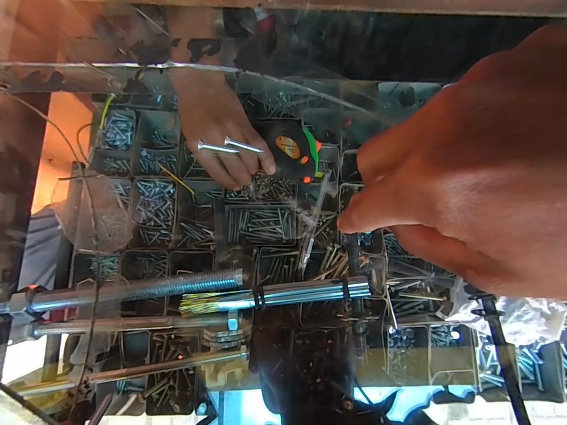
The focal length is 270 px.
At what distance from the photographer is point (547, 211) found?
0.244ft

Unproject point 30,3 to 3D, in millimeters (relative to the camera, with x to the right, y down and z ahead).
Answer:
(-281, -231, 297)

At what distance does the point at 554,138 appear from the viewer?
7.4 cm

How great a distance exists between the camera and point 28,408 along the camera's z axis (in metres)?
0.109

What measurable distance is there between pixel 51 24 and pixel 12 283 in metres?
0.302

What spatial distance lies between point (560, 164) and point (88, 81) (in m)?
0.294

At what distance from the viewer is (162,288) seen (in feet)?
0.687

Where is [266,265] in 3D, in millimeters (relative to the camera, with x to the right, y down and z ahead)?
(-25, 75, 383)

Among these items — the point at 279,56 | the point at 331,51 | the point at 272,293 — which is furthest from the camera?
the point at 331,51

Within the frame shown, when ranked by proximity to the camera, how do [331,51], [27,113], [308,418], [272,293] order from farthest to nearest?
[331,51] > [308,418] > [27,113] > [272,293]

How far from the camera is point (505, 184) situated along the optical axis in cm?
7.8

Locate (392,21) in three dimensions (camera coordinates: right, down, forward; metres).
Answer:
(0.437, -0.769, 1.086)

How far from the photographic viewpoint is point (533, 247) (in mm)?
80

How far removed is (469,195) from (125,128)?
418mm

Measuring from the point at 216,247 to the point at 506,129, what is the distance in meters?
0.318

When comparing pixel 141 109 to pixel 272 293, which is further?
pixel 141 109

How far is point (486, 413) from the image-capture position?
1.193 meters

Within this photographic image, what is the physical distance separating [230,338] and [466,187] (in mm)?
199

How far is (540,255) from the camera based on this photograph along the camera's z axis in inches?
3.16

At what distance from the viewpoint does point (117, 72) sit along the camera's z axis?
22.1 cm

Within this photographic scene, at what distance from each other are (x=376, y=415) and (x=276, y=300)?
0.404ft

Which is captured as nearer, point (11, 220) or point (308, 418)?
point (11, 220)

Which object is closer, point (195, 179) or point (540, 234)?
point (540, 234)
